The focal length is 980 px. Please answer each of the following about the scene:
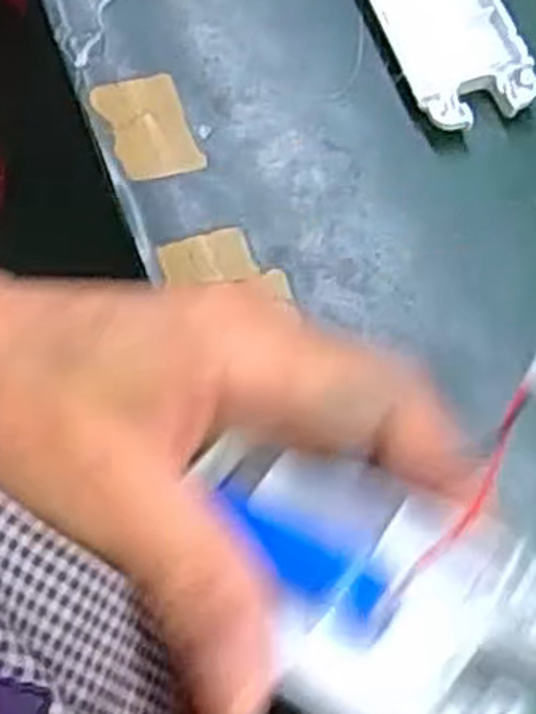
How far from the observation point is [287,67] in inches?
14.15

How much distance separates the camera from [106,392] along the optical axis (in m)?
0.22

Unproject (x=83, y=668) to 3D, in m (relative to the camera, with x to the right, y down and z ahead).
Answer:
(-0.094, 0.156, 0.538)

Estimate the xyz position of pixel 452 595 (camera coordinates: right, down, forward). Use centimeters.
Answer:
(3.8, 4.8, 21.2)

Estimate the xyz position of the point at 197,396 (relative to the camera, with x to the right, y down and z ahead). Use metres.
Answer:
(-0.015, 0.008, 0.215)

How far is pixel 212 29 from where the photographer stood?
366 mm

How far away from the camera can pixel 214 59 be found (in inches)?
14.24

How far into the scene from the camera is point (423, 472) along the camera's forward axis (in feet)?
0.73

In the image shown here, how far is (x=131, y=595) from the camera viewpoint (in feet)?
1.83

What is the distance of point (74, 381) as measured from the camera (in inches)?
8.53

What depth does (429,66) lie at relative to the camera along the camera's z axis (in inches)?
13.52

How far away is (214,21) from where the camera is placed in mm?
368

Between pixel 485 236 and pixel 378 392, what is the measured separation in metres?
0.14

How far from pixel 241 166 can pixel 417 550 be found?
6.89 inches
